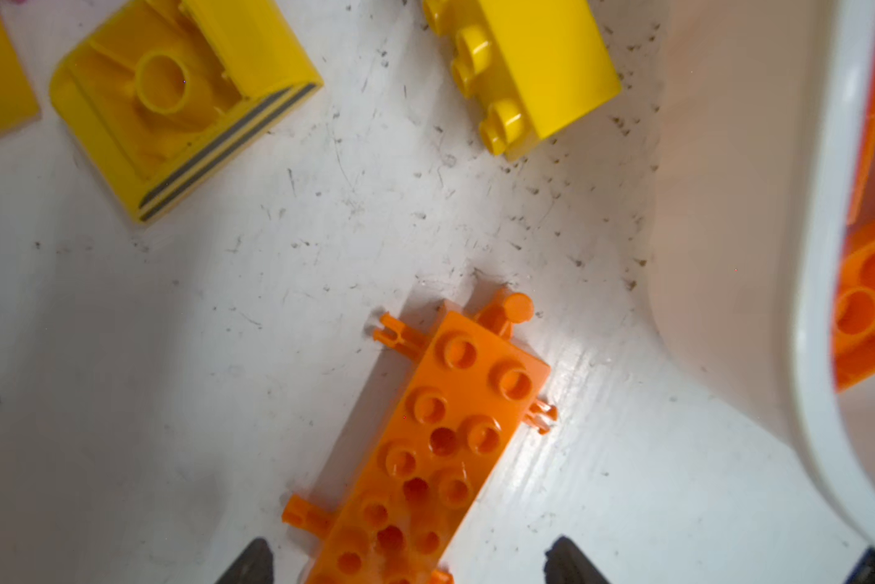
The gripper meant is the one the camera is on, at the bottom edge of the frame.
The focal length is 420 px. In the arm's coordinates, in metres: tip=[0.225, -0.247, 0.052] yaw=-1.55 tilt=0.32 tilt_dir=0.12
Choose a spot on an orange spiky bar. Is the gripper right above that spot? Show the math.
Orange spiky bar: pixel (415, 471)
Spot straight below the gripper: (407, 498)
Error right in the picture ≈ 0.002 m
Error up in the picture ≈ 0.010 m
Picture right, in the arm's axes = (cos(yaw), sin(yaw)) = (cos(-1.55), sin(-1.55)) = (0.021, -1.000)
Picture up, in the arm's axes = (-sin(yaw), cos(yaw)) = (1.000, 0.021)
Move = error right × picture right + error up × picture up = 0.002 × (0.021, -1.000) + 0.010 × (1.000, 0.021) = (0.010, -0.002) m
Goal = tip + move = (0.225, -0.247) + (0.010, -0.002) = (0.235, -0.249) m
Distance to move = √(0.010² + (-0.002)²) = 0.010 m
Lined up (within 0.02 m)? 0.010 < 0.02, so yes
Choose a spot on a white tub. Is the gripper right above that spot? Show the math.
White tub: pixel (820, 342)
Spot straight below the gripper: (407, 498)
Error right in the picture ≈ 0.061 m
Error up in the picture ≈ 0.052 m
Picture right, in the arm's axes = (cos(yaw), sin(yaw)) = (cos(-1.55), sin(-1.55)) = (0.021, -1.000)
Picture up, in the arm's axes = (-sin(yaw), cos(yaw)) = (1.000, 0.021)
Move = error right × picture right + error up × picture up = 0.061 × (0.021, -1.000) + 0.052 × (1.000, 0.021) = (0.053, -0.060) m
Goal = tip + move = (0.225, -0.247) + (0.053, -0.060) = (0.278, -0.307) m
Distance to move = √(0.053² + (-0.060)²) = 0.080 m
Lined up (within 0.02 m)? 0.080 ≥ 0.02, so no
